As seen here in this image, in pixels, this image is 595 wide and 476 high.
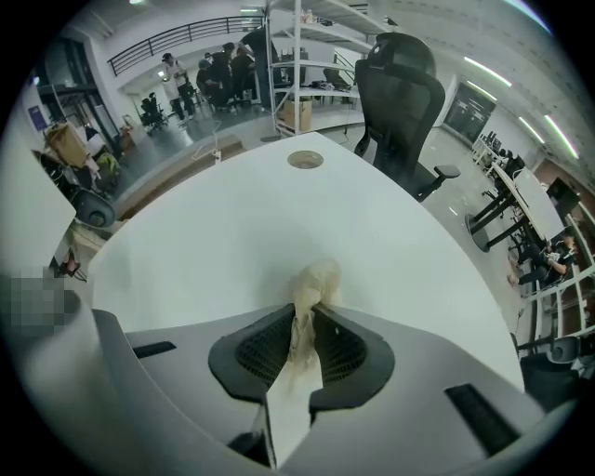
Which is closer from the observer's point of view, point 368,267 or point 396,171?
point 368,267

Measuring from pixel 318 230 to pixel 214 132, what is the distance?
2.518 m

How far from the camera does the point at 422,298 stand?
4.52 inches

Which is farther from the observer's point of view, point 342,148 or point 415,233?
point 342,148

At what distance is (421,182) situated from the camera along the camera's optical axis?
645 millimetres

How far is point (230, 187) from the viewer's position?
0.186 m

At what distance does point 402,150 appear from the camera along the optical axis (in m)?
0.483

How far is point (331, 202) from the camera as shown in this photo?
0.172 metres

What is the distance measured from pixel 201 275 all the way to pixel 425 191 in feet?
3.326

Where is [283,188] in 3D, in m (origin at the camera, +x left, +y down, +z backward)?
(0.028, -0.067, -0.183)

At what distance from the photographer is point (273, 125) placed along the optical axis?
1.832 meters

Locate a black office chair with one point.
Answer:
(400, 89)

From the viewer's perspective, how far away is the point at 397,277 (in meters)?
0.127

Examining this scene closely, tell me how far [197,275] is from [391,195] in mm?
266

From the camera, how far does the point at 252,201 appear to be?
0.172 m

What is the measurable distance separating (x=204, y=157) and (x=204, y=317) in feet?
5.922

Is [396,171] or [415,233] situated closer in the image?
[415,233]

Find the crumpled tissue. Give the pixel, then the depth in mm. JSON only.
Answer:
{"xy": [314, 281], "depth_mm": 108}

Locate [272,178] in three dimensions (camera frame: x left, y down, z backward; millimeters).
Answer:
(45, -87, -193)
